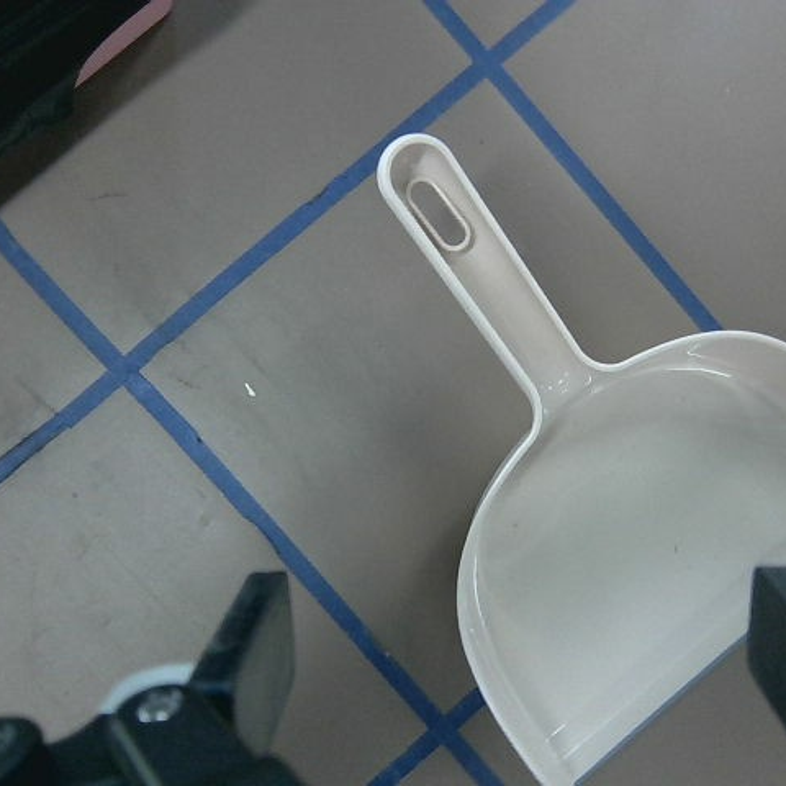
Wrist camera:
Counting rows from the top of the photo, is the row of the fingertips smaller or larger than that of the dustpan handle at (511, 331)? larger
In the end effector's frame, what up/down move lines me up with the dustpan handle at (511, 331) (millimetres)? 28 up
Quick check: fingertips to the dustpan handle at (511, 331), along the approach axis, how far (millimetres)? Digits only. 183
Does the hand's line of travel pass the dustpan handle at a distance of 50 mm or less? yes
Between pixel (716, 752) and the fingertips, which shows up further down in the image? pixel (716, 752)
